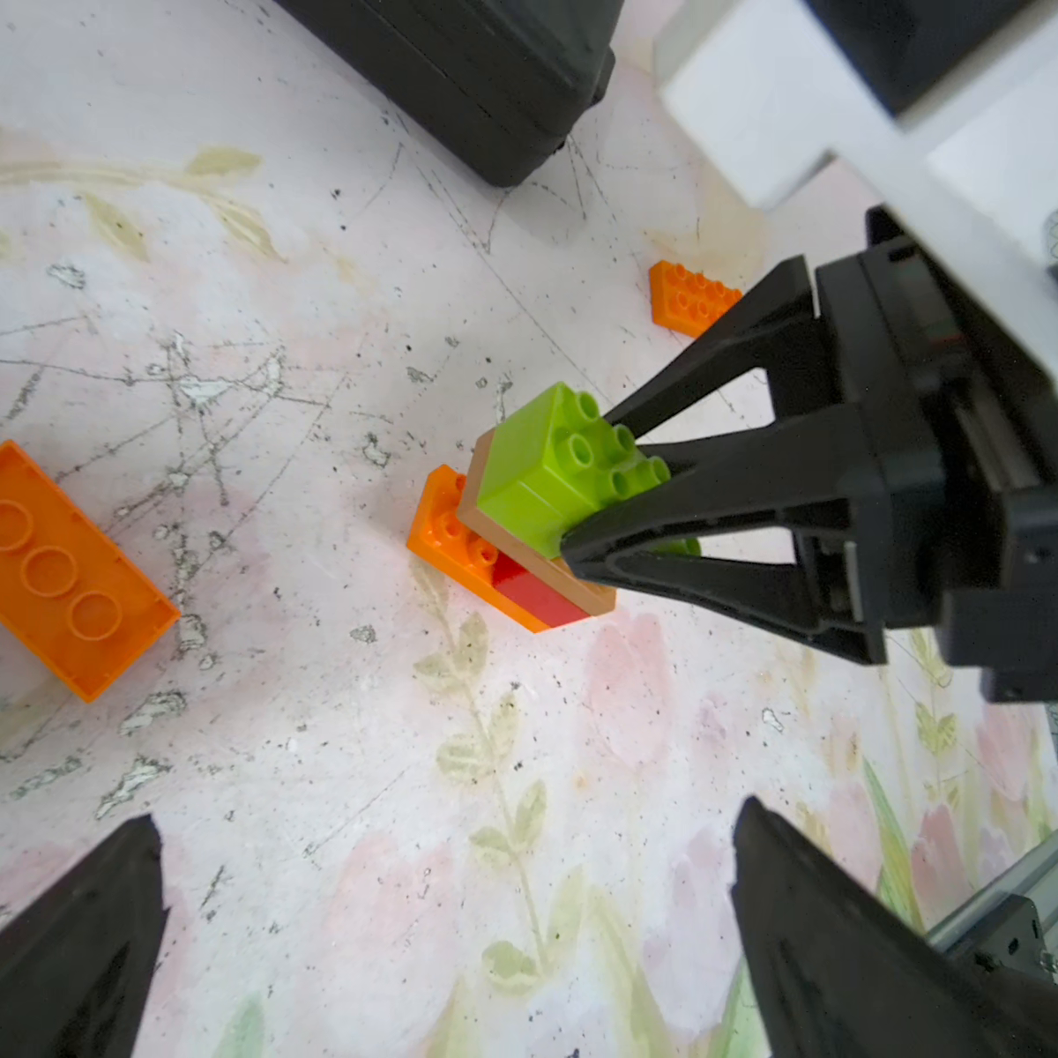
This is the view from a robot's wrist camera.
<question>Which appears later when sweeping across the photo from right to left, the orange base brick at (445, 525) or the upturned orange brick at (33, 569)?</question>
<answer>the upturned orange brick</answer>
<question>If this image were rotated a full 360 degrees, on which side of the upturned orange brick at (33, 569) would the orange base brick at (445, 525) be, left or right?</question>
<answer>right</answer>
